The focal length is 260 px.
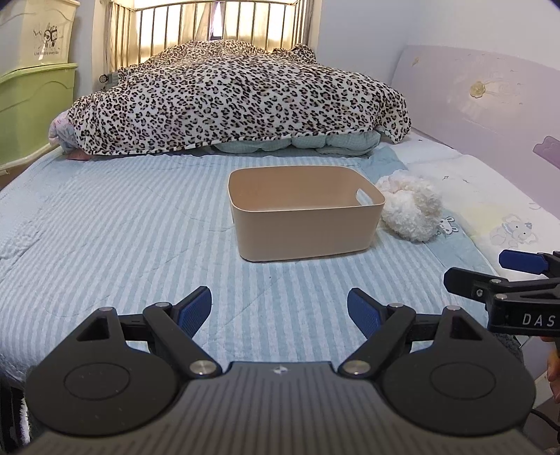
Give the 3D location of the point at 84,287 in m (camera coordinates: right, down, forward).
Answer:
(-0.346, 0.105, 0.356)

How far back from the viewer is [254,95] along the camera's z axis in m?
0.828

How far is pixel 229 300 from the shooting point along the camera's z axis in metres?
0.392

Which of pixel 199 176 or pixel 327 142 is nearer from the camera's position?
pixel 199 176

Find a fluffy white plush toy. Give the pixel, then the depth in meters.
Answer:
[411,207], 0.539 meters

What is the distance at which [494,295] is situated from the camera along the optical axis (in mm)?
108

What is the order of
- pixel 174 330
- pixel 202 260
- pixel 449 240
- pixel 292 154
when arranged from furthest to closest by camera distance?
pixel 292 154
pixel 449 240
pixel 202 260
pixel 174 330

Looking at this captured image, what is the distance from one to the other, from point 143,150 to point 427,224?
0.953m

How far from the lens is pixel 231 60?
879 millimetres

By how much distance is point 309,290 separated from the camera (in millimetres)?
424

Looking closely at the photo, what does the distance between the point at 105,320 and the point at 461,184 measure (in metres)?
0.906

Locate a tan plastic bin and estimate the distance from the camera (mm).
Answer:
[308,224], 432 mm

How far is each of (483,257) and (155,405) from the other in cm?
70.4

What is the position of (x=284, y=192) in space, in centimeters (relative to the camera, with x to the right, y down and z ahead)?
(0.8, -8.3, 60.6)

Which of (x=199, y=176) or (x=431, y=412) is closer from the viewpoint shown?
(x=431, y=412)

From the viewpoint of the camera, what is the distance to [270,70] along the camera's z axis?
2.828ft

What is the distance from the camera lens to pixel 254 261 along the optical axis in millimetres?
468

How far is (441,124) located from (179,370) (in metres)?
1.382

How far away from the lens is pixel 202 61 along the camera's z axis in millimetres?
904
